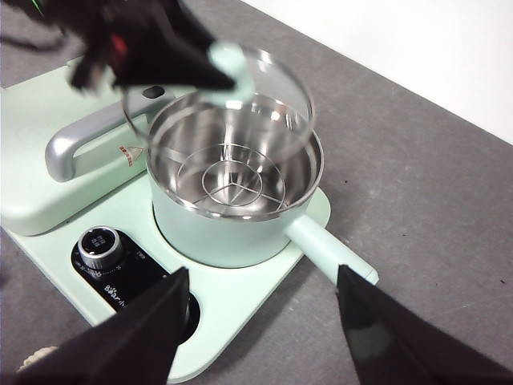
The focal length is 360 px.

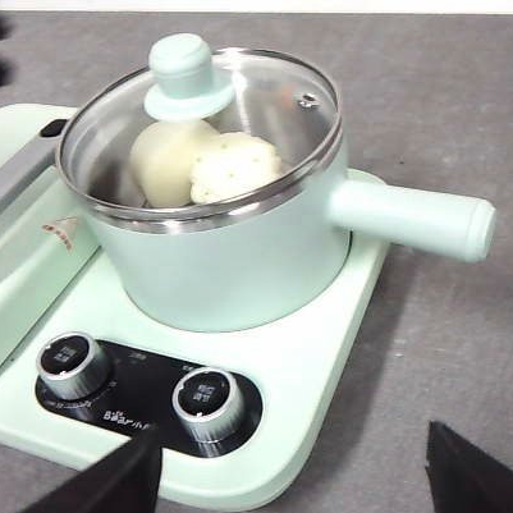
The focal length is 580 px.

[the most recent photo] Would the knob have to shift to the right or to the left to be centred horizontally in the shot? Right.
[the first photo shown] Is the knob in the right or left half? Left.
